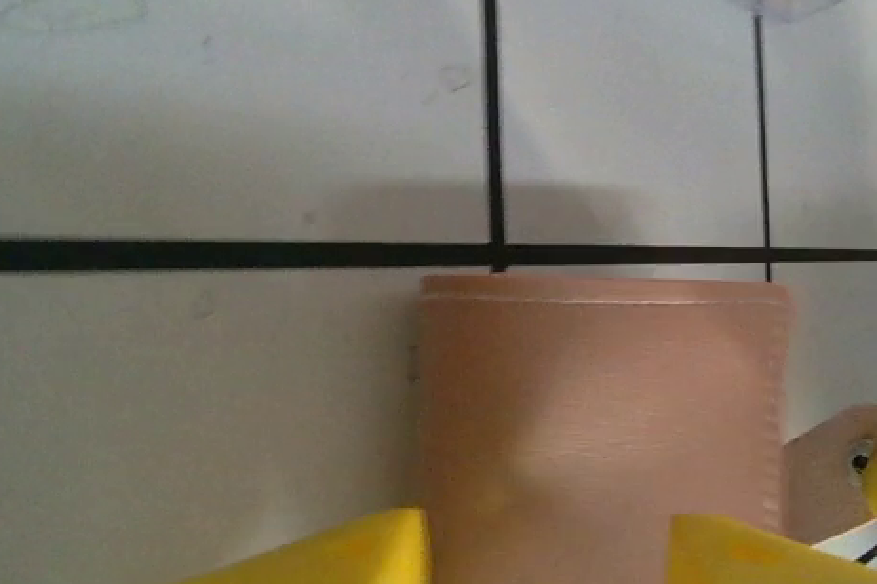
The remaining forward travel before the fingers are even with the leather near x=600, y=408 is 0.020 metres.
